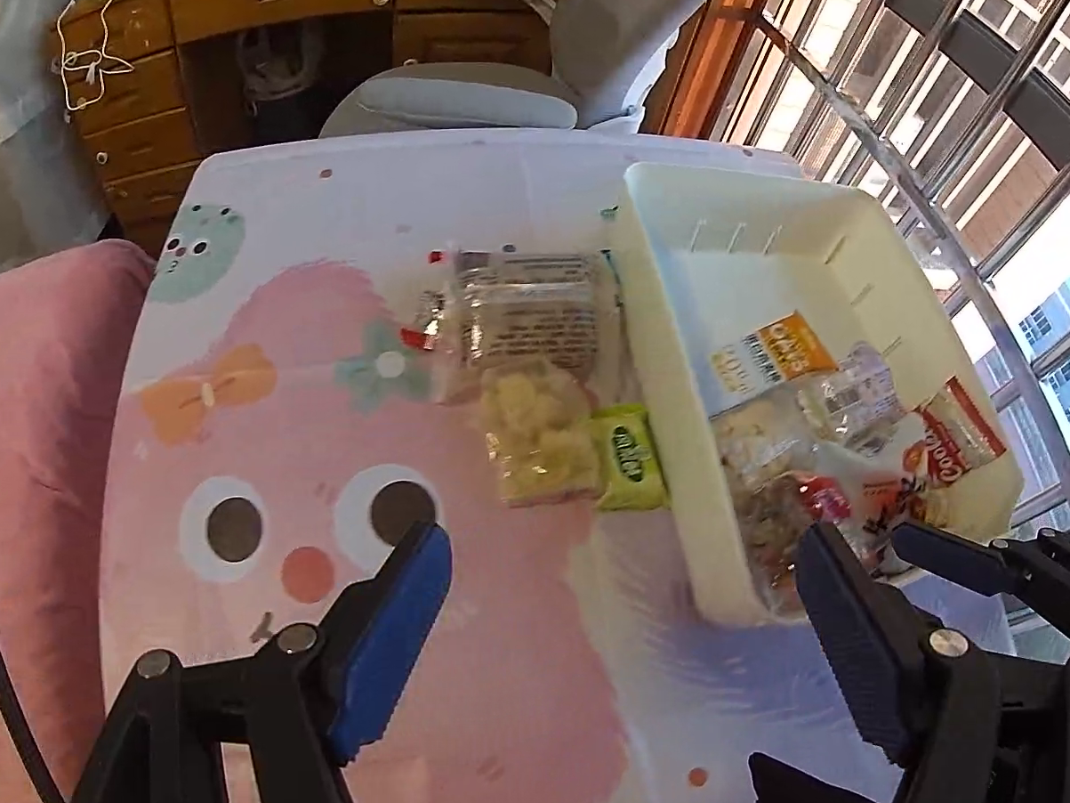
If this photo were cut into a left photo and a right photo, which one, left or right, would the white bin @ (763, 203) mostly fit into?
right
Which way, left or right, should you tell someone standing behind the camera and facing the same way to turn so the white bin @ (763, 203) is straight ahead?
right
